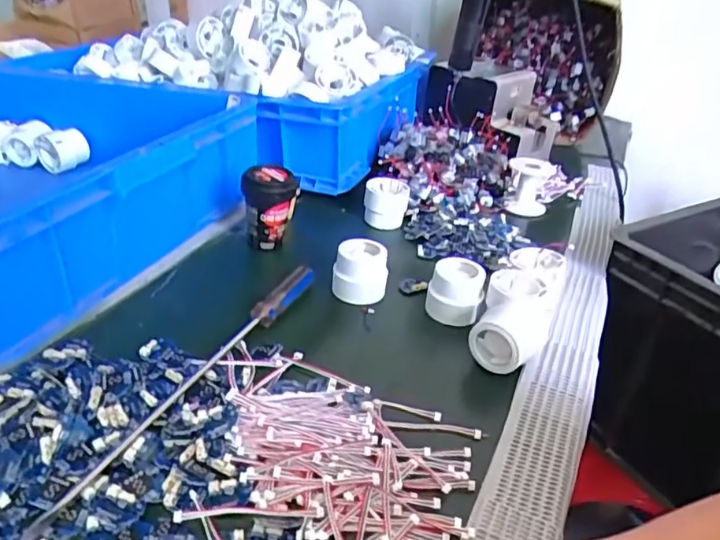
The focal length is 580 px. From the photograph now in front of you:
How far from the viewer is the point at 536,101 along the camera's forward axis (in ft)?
4.27

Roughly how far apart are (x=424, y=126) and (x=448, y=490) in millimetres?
628

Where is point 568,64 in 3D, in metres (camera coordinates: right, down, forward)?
(0.456, -0.449, 1.272)

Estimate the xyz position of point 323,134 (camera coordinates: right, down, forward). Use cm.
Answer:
(-4.6, -16.9, 72.6)

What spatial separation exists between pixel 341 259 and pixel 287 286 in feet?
0.20

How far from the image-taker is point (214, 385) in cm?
45.6

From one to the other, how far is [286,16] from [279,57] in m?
0.08

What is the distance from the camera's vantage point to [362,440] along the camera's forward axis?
0.41 meters

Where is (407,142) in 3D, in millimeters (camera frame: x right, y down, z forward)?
(69, -185, 842)

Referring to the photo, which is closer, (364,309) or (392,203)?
(364,309)

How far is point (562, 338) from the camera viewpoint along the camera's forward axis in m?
0.55

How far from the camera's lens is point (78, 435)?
392 mm

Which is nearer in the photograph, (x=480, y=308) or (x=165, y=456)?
(x=165, y=456)

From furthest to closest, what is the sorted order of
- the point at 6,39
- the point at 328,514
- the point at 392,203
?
the point at 6,39 → the point at 392,203 → the point at 328,514

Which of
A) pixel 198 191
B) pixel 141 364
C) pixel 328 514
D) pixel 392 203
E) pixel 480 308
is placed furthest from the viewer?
pixel 392 203

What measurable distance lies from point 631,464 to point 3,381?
27.94 inches

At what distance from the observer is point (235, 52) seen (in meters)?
0.78

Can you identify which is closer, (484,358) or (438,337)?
(484,358)

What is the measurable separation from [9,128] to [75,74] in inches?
4.75

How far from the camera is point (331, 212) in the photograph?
76.6cm

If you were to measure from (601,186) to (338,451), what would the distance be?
756 millimetres

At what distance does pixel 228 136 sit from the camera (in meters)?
0.69

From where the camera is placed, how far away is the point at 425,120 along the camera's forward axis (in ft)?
2.96
